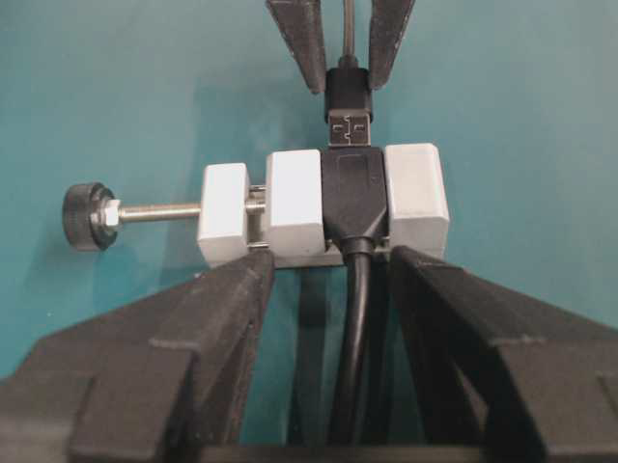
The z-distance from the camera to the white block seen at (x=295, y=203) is 13.7 cm.
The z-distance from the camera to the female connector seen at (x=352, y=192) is 14.3 cm.
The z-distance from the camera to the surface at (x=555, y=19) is 20.5 cm.
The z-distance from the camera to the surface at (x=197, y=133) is 18.8 cm.
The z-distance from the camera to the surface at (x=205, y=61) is 20.7 cm.
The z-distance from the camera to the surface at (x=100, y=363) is 7.4 cm.
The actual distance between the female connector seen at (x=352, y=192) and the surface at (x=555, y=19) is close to 11.4 cm.
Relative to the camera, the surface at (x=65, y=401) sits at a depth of 6.7 cm.
